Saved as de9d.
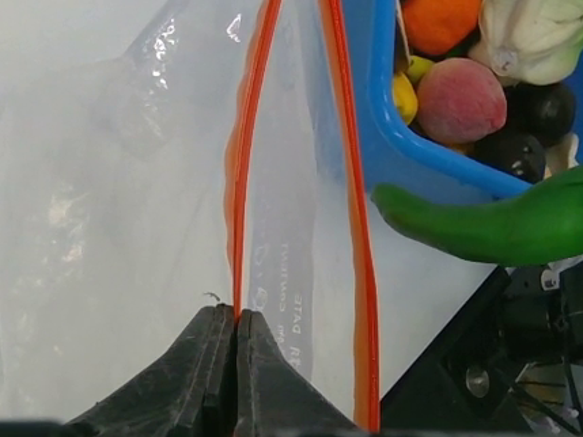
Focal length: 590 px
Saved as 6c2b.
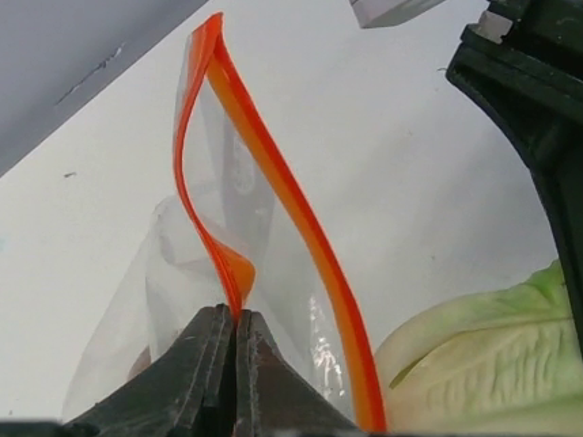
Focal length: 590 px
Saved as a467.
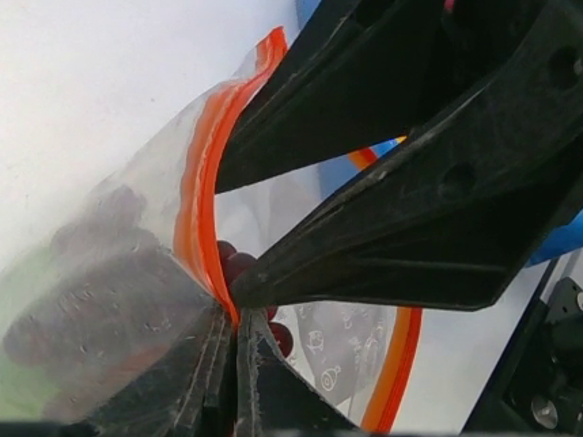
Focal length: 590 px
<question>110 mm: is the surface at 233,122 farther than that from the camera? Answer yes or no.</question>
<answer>yes</answer>
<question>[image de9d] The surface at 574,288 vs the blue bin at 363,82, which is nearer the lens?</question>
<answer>blue bin at 363,82</answer>
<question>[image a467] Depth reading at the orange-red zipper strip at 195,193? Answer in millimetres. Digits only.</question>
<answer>145</answer>
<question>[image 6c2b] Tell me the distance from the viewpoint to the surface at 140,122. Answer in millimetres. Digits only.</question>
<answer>557</answer>
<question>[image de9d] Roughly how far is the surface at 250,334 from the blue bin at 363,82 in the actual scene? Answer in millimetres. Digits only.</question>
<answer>331</answer>
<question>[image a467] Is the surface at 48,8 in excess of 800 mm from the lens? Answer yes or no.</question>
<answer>no</answer>
